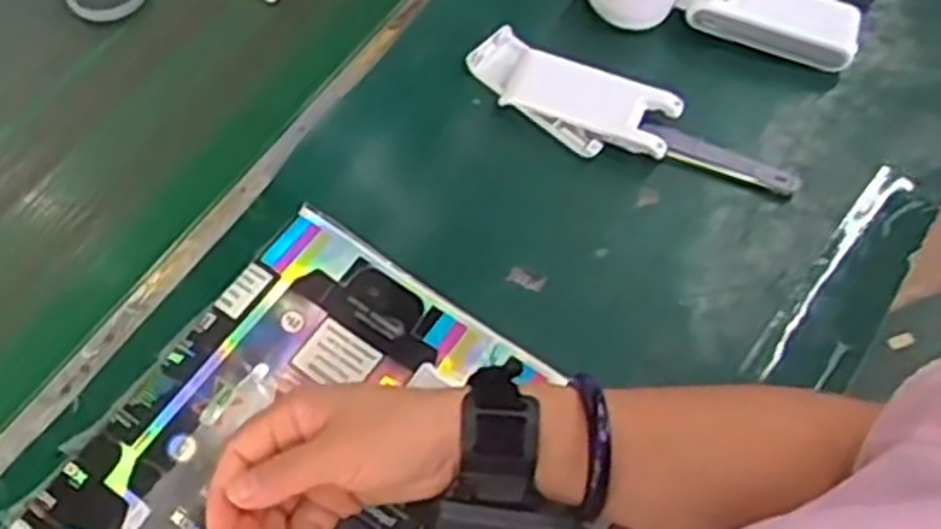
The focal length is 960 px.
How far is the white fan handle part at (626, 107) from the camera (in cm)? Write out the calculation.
Endpoints: (464, 59), (794, 193)
Actual span ≈ 22.0 cm
Span in pixels = √((794 − 464)² + (193 − 59)²) = 356 px
Depth = focal length × actual span / span in pixels = 960 × 22.0 / 356 = 59.3 cm
